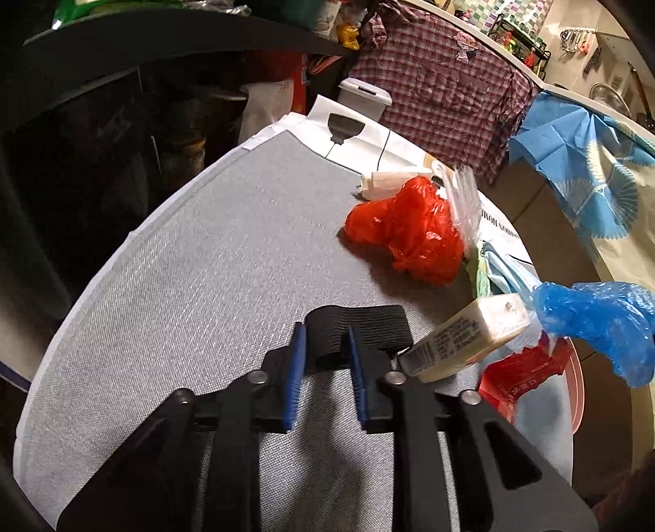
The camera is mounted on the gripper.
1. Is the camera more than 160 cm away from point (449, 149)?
no
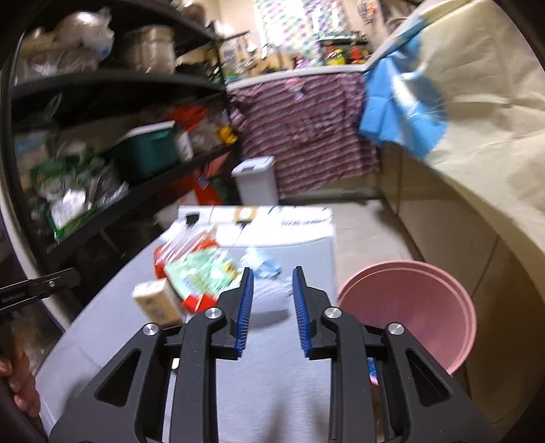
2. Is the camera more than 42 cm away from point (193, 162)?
yes
